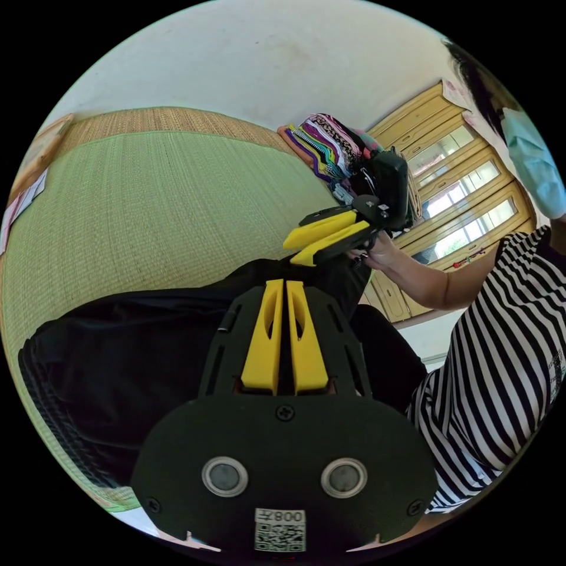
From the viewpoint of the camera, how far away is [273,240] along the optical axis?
46.6 cm

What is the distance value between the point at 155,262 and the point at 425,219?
2316mm

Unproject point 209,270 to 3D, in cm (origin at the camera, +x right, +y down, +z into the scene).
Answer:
(-15.5, -3.6, 32.0)

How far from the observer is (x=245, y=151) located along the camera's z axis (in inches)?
22.50

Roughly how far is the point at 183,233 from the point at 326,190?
95.8 cm

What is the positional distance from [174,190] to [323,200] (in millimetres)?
757

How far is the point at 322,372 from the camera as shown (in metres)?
0.065

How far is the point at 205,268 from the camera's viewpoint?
316 millimetres

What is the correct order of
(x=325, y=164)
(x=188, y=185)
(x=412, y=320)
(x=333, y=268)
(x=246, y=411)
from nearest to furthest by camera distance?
(x=246, y=411)
(x=188, y=185)
(x=333, y=268)
(x=325, y=164)
(x=412, y=320)

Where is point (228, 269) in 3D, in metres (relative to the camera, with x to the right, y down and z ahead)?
(-0.123, -0.042, 0.349)

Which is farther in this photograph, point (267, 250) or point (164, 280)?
point (267, 250)

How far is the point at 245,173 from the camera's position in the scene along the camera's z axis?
0.512 m

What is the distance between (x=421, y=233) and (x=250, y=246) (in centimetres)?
207.3

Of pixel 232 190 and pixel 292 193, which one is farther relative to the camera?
pixel 292 193

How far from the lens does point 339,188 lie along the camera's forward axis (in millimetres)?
919

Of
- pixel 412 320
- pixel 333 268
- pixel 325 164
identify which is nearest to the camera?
pixel 333 268

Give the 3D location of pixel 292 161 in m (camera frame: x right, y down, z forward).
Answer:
(0.047, -0.755, 0.821)

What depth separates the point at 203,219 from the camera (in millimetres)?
350

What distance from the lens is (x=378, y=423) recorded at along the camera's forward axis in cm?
4.1

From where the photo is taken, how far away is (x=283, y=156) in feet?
2.551

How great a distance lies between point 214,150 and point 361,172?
34.45 inches

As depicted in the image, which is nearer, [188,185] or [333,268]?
[188,185]

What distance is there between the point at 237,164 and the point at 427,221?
2.049 metres
